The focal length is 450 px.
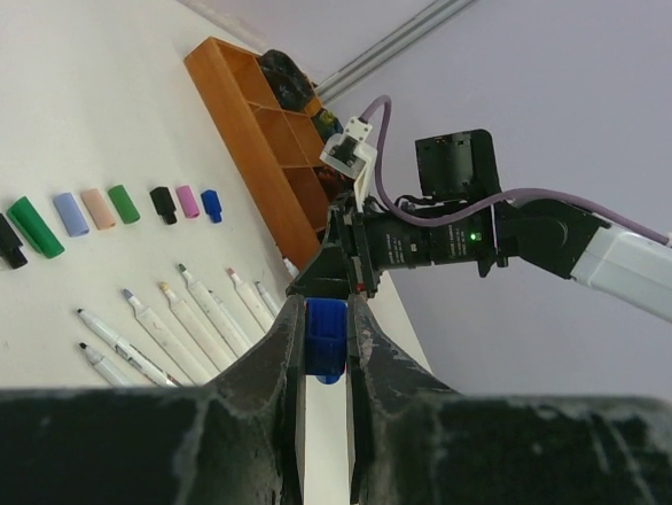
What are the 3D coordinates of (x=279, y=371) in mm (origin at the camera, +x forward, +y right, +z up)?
(85, -11, -22)

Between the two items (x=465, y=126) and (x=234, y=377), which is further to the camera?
(x=465, y=126)

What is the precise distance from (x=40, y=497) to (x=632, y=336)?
0.85 metres

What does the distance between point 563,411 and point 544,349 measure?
2.701ft

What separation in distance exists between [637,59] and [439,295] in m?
0.50

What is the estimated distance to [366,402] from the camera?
2.69 inches

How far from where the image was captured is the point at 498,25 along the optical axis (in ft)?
2.56

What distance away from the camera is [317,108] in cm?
72.9

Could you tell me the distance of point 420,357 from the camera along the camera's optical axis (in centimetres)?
76.1

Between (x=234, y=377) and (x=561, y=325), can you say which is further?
(x=561, y=325)

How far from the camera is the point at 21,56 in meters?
0.33

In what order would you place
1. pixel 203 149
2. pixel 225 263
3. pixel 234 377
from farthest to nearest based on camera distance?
1. pixel 203 149
2. pixel 225 263
3. pixel 234 377

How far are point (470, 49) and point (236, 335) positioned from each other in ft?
2.26

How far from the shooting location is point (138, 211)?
368mm

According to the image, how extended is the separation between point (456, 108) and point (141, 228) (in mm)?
642

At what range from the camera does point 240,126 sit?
515mm

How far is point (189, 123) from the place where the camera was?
1.588 ft

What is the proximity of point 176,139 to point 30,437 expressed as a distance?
1.513 feet

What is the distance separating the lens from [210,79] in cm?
51.7

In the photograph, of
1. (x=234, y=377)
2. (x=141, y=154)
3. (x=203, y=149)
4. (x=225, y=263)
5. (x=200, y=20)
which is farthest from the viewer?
(x=200, y=20)

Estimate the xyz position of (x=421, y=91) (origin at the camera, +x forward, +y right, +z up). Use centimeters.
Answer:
(84.6, 16.2, 30.7)

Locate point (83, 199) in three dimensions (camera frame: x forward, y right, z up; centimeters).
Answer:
(32.7, -18.7, 3.9)
